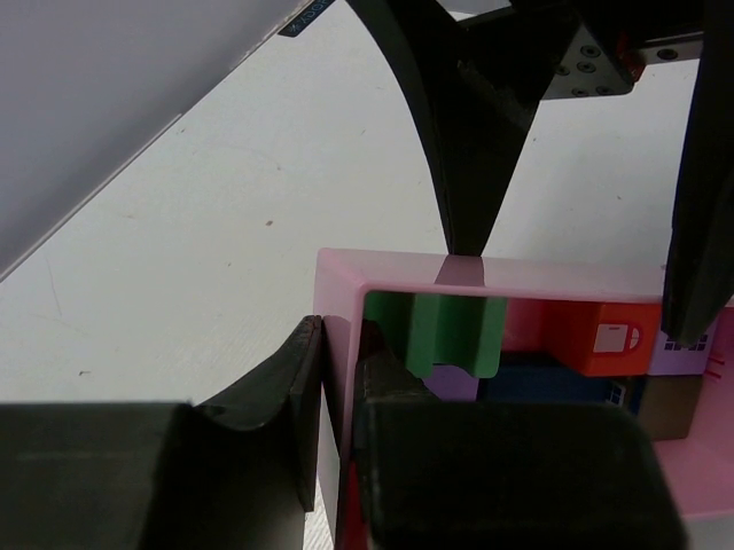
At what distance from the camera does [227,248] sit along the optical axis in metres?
0.42

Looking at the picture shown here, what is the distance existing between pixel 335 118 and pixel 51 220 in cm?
34.6

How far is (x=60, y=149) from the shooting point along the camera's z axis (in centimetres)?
49.0

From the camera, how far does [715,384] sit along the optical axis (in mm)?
179

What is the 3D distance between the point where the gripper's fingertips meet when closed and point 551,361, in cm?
9.4

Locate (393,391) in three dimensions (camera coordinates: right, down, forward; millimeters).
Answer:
(7, 21, 86)

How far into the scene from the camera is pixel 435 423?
33mm

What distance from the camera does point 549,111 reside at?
449 mm

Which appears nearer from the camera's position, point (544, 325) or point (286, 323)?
point (544, 325)

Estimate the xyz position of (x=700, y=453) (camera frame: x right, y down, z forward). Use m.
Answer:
(0.138, 0.070, 0.180)

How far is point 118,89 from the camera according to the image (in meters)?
0.52

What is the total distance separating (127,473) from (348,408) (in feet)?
0.26

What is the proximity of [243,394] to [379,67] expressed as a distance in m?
0.54

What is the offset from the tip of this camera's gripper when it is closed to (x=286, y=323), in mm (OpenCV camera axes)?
(-54, 20, 220)

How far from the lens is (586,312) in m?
0.17

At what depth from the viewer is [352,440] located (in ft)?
0.36

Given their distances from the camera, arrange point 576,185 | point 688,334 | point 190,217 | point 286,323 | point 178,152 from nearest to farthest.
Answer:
point 688,334 < point 286,323 < point 576,185 < point 190,217 < point 178,152

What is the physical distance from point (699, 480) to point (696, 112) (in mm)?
142

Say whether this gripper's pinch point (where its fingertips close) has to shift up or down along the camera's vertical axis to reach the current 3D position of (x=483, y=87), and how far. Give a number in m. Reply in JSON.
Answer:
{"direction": "up", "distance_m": 0.090}

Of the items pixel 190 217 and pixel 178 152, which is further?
pixel 178 152

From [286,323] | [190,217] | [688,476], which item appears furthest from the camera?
[190,217]

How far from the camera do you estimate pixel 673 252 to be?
0.361 feet

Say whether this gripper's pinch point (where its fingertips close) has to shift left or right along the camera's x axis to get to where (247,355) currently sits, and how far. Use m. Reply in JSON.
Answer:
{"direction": "left", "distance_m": 0.083}

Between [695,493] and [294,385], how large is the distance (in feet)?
0.53

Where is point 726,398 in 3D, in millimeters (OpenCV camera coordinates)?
(145, 47, 175)

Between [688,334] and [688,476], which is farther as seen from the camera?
[688,476]

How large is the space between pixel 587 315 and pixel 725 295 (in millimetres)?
60
